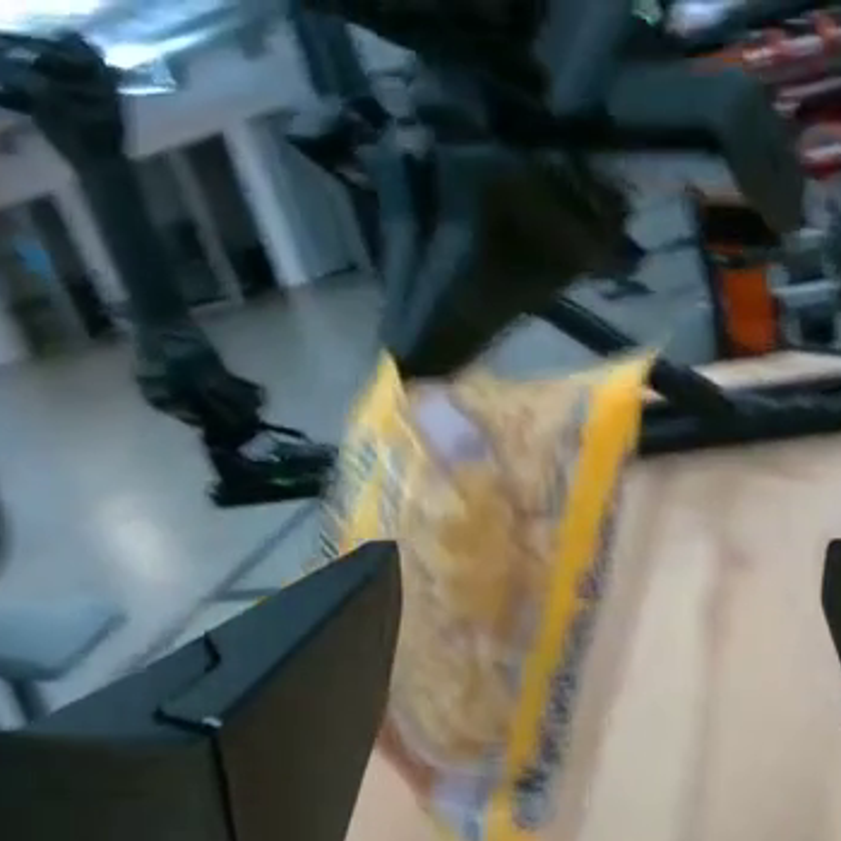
Question: How far do the arm's fingertips sit from the bag at 486,577? A rough figure will do. Spell it out.
Answer: eighty-one millimetres

